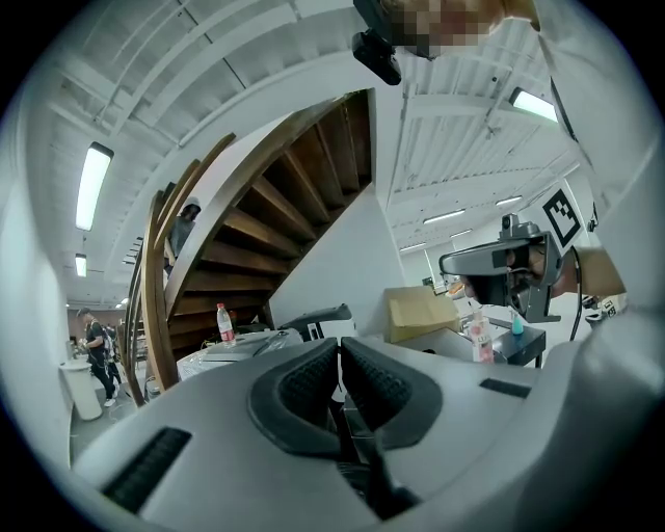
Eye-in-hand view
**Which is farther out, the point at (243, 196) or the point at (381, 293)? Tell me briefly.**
The point at (381, 293), I'd say.

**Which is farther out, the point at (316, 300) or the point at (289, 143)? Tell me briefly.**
The point at (316, 300), I'd say.

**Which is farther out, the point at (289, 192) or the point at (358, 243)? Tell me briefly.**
The point at (358, 243), I'd say.

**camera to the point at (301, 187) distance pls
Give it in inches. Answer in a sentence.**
The point at (301, 187) sits about 43.6 in away.

